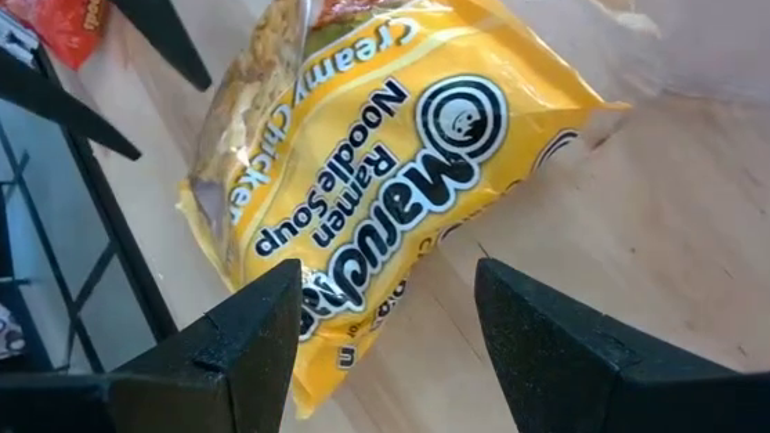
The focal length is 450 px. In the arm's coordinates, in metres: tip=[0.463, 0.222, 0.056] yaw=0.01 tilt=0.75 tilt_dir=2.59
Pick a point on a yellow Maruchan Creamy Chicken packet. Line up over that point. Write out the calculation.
Yellow Maruchan Creamy Chicken packet: pixel (397, 103)
Going straight down, the gripper lands at: (476, 263)
Error right in the image ≈ -0.006 m
Error up in the image ≈ 0.046 m
Image right, in the arm's axes = (cos(yaw), sin(yaw)) = (cos(0.01), sin(0.01)) = (1.000, 0.010)
Image up, in the arm's axes = (-sin(yaw), cos(yaw)) = (-0.010, 1.000)
Move = error right × image right + error up × image up = -0.006 × (1.000, 0.010) + 0.046 × (-0.010, 1.000) = (-0.006, 0.046) m
Goal = tip + move = (0.463, 0.222) + (-0.006, 0.046) = (0.457, 0.268) m
Length of the move = √((-0.006)² + 0.046²) = 0.046 m
Lined up before moving (within 0.02 m)? 0.046 ≥ 0.02, so no
